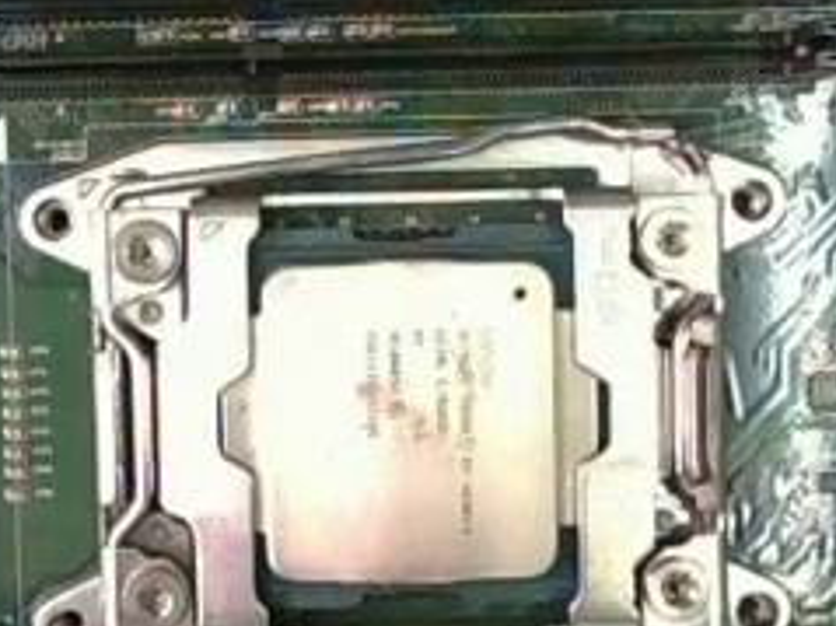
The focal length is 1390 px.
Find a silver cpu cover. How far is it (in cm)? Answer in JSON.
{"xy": [424, 414], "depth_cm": 18.1}
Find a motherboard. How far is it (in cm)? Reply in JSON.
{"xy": [666, 246], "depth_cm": 18.3}
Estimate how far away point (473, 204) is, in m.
0.185
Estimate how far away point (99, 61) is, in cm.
18.6
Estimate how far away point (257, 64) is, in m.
0.185
